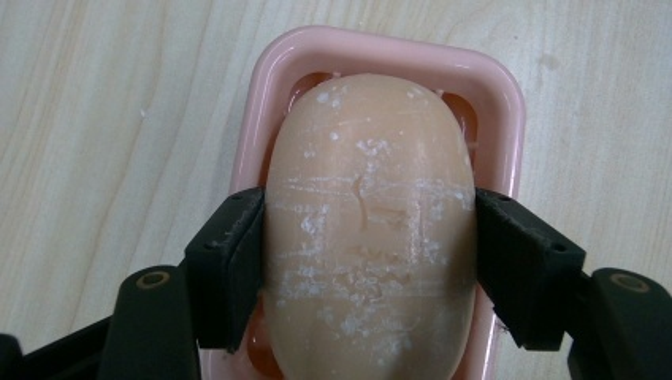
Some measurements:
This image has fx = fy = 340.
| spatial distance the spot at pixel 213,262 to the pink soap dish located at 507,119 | 10.1 centimetres |
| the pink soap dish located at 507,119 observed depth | 11.3 centimetres |
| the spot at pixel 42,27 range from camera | 13.6 centimetres |
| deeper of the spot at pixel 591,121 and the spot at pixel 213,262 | the spot at pixel 591,121 |
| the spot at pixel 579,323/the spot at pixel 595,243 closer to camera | the spot at pixel 579,323 |
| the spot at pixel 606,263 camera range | 13.3 centimetres |
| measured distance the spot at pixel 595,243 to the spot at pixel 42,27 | 23.6 centimetres |
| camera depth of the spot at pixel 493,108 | 11.4 centimetres |
